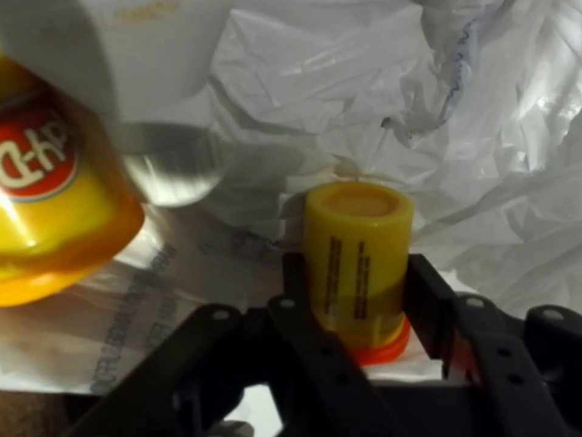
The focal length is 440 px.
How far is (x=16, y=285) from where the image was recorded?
111 millimetres

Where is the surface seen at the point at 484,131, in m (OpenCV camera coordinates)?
(0.073, -0.033, 0.172)

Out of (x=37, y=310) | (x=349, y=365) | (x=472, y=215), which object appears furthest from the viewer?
(x=472, y=215)

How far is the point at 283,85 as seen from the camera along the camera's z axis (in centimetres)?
14.1

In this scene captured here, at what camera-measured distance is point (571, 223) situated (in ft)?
0.622

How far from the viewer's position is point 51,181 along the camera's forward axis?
10.8 cm

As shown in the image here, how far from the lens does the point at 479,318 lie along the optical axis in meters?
0.119

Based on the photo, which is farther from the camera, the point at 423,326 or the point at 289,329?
the point at 423,326

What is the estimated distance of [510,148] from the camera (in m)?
0.179

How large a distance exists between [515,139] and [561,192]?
0.032 metres

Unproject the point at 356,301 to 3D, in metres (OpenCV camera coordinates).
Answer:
(0.021, 0.027, 0.145)

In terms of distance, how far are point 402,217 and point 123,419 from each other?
95mm

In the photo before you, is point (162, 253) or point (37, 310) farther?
point (162, 253)

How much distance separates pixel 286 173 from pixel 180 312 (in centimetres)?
5.9

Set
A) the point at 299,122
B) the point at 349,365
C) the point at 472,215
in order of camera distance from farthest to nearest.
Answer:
1. the point at 472,215
2. the point at 299,122
3. the point at 349,365

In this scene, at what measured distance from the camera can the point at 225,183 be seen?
0.152m

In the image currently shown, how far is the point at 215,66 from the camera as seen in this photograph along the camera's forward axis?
0.448ft

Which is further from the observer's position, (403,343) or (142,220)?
(403,343)

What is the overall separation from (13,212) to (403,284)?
0.117 metres

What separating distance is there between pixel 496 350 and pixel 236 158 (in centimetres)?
9.4

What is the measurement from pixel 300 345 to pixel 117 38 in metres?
0.078

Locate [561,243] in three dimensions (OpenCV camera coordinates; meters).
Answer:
(0.114, 0.011, 0.192)

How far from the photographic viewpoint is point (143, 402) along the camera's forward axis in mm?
86
